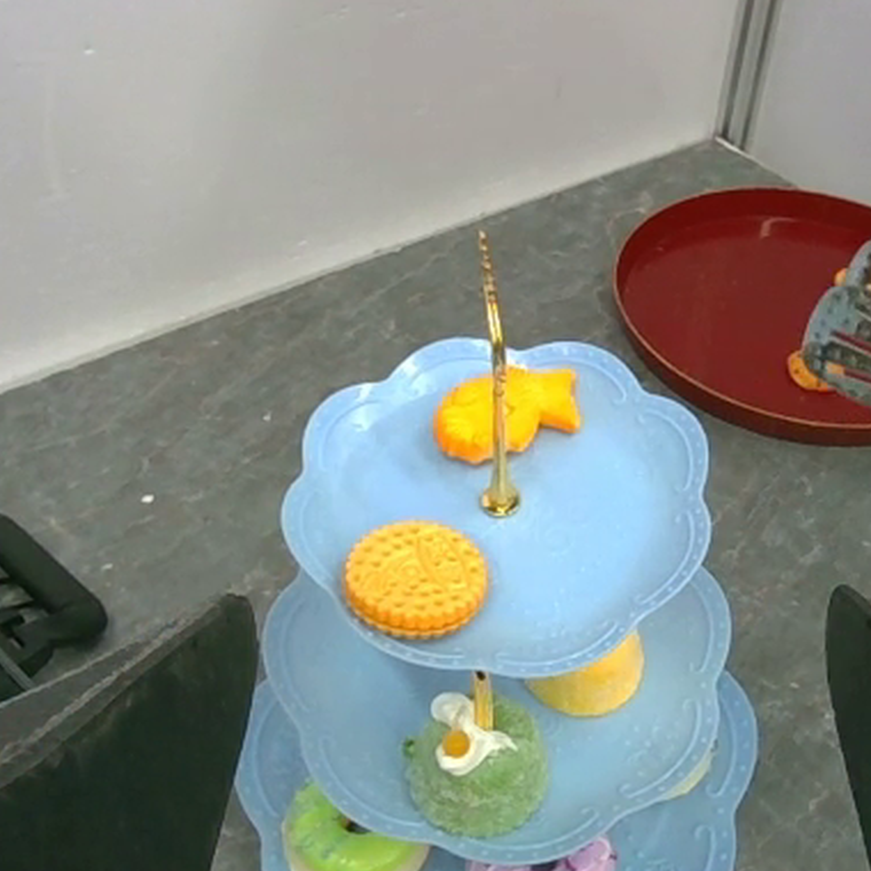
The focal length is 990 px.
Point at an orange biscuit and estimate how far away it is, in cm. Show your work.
Pixel: (416, 567)
Edges: (344, 579), (487, 579)
Apparent size = 487 - 344 = 143 px
Physical size ≈ 4.6 cm
Distance from the camera = focal length · physical size / apparent size = 990 · 4.6 / 143 = 31.8 cm
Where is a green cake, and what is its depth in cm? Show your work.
Pixel: (482, 803)
Edges: (410, 794), (544, 753)
Apparent size = √((544 - 410)² + (794 - 753)²) = 140 px
Physical size ≈ 5.4 cm
Distance from the camera = focal length · physical size / apparent size = 990 · 5.4 / 140 = 38.2 cm
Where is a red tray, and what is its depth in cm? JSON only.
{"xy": [725, 264], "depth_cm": 82.1}
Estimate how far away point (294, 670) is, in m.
0.407
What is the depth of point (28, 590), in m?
0.550
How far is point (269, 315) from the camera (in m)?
0.751
